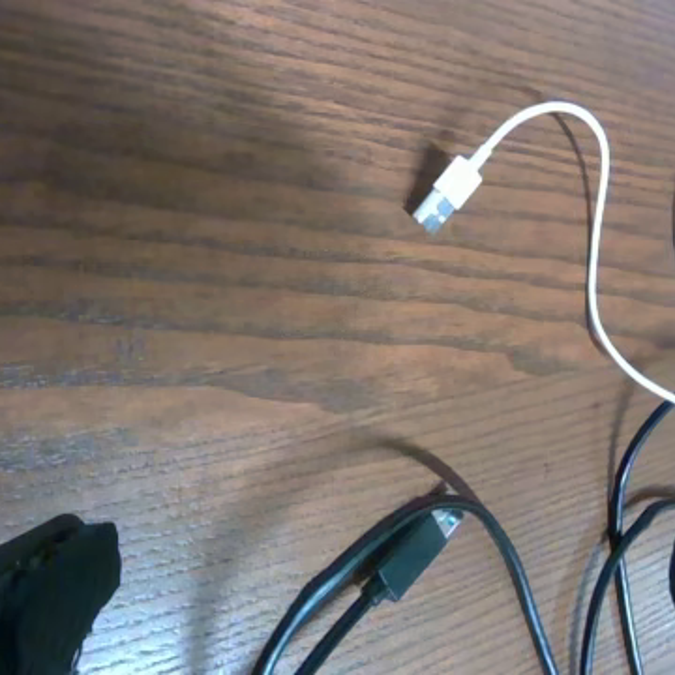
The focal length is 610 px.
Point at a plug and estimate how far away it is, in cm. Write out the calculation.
Position in the image: (458, 180)
Edges: (422, 226), (473, 164)
Span in pixels = sqrt((473 - 422)^2 + (226 - 164)^2) = 80 px
Physical span ≈ 2.9 cm
Depth = focal length * physical span / span in pixels = 610 * 2.9 / 80 = 22.1 cm
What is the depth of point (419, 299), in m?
0.212
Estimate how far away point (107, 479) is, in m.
0.154
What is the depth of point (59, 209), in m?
0.151
